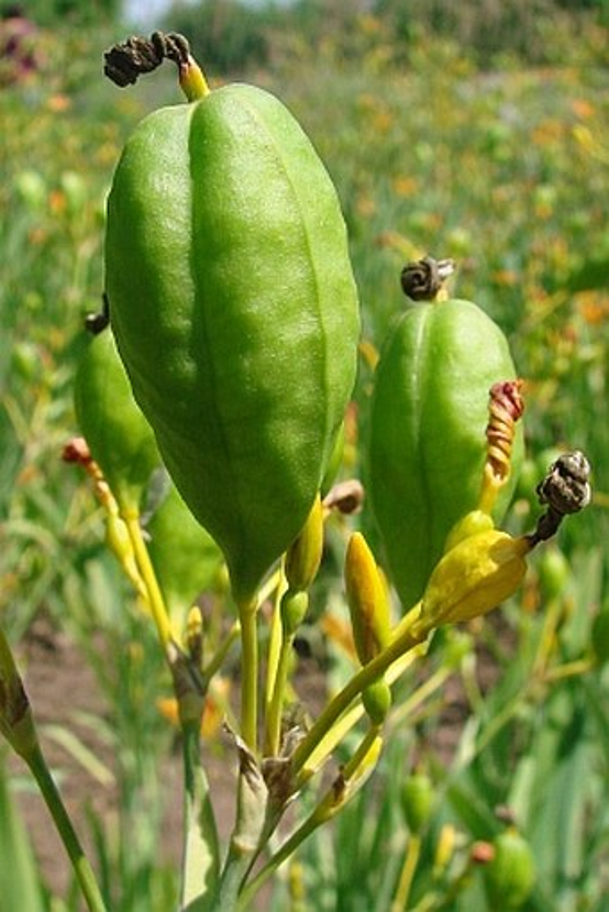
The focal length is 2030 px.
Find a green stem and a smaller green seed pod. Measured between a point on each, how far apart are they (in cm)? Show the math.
Green stem: pixel (357, 688), depth: about 14.1 cm
Smaller green seed pod: pixel (432, 432), depth: about 15.9 cm
Offset across the image: about 1.9 cm
Depth offset = 15.9 - 14.1 = 1.8 cm
Distance = sqrt(offset across the image^2 + depth offset^2) = sqrt(1.9^2 + 1.8^2) = 2.6 cm
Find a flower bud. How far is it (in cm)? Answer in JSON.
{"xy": [366, 599], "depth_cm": 15.2}
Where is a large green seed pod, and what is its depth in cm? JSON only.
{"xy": [235, 314], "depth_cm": 13.4}
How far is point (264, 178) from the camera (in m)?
0.132
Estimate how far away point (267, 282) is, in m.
0.134
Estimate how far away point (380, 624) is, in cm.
15.1
